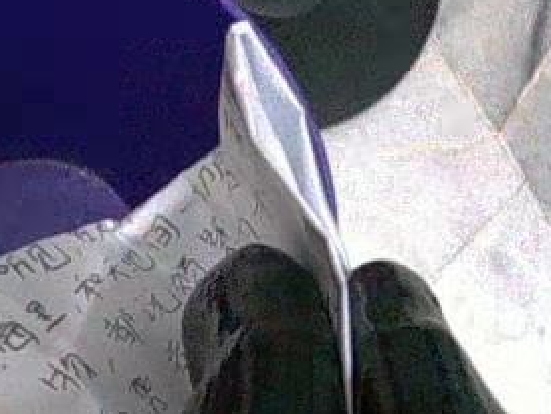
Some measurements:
> Find the depth of the surface at (x=216, y=283). A rough figure will do.
9 cm
> Find the distance between the surface at (x=549, y=120) and the camera. A rough figure will do.
74 cm
> Checking: how far is the surface at (x=319, y=241) from my camera right now? A rough figure will do.
10 cm
> From this vantage point, how far off is the surface at (x=103, y=231)? A rough figure will do.
14 cm
